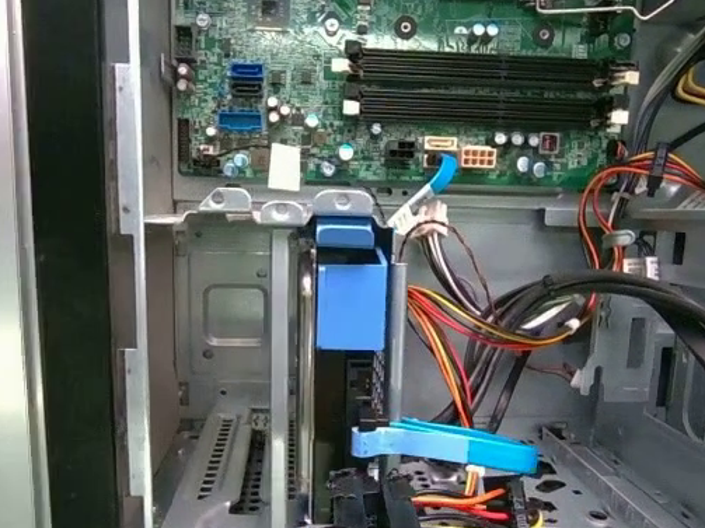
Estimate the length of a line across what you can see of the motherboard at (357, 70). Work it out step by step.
True span ~ 23.6 cm
Endpoints: (175, 70), (635, 70)
Span in pixels = 635 - 175 = 460 px
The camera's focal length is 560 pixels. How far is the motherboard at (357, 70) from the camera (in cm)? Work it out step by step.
Distance = focal length * true span / span in pixels = 560 * 23.6 / 460 = 28.7 cm
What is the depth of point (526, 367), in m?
0.339
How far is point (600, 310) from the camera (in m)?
0.278
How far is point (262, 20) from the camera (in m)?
0.286
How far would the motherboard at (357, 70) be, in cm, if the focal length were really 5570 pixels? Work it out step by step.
Distance = focal length * true span / span in pixels = 5570 * 23.6 / 460 = 285.8 cm
